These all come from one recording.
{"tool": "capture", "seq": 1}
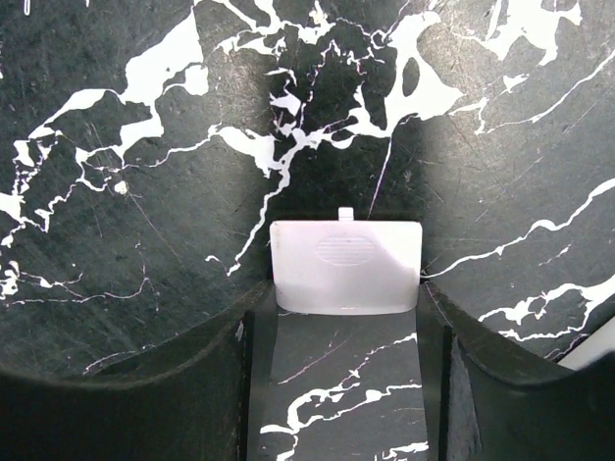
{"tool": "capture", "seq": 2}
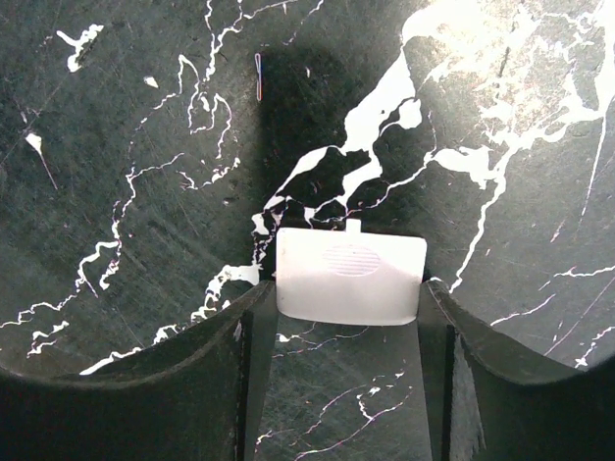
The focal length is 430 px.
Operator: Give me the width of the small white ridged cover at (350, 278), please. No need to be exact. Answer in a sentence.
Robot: The real width of the small white ridged cover at (350, 278) is roughly 5 cm.
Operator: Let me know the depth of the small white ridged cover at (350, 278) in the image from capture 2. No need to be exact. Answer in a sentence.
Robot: The small white ridged cover at (350, 278) in the image from capture 2 has a depth from the camera of 14 cm.
